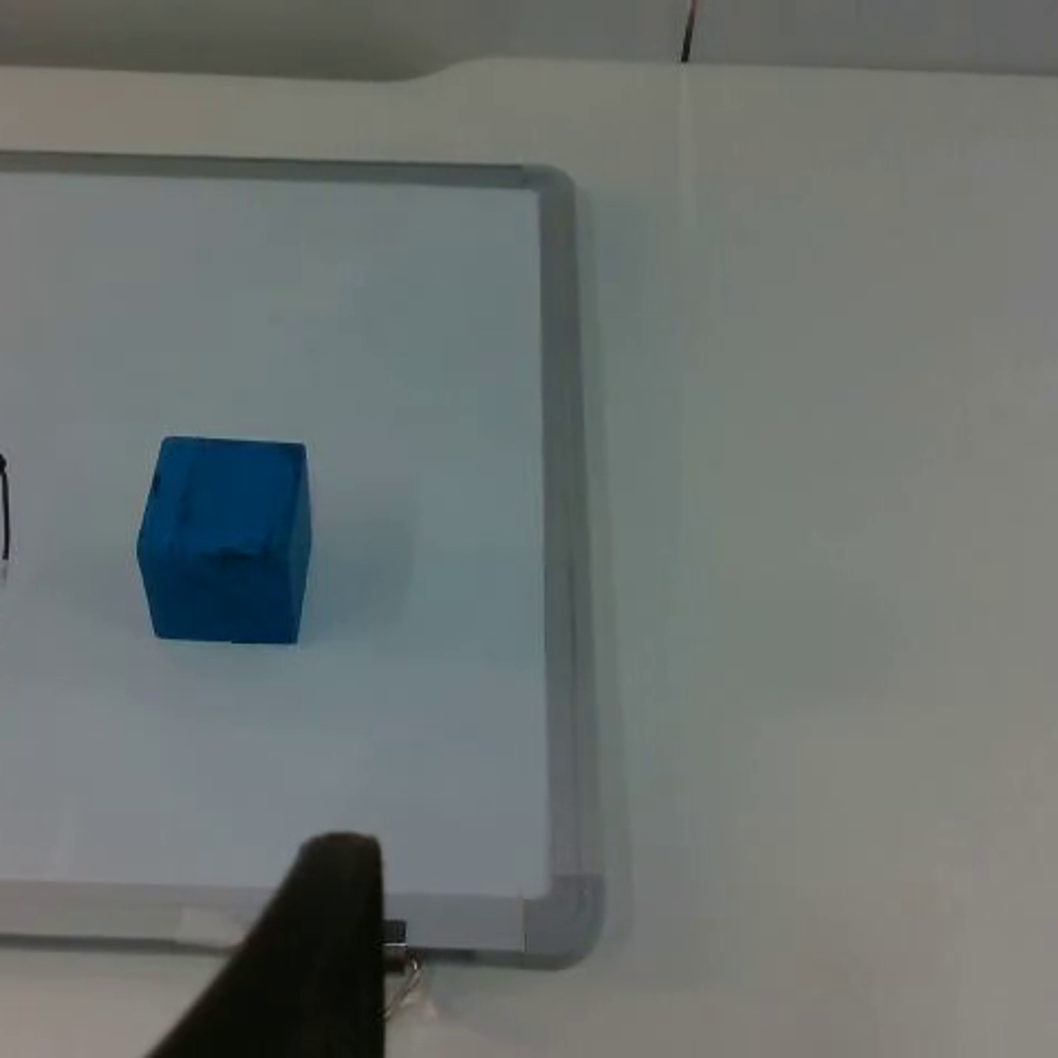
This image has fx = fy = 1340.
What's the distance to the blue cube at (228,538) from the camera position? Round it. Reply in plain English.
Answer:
From the lens, the blue cube at (228,538) is about 43 cm away.
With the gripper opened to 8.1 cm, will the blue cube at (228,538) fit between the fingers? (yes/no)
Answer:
Yes
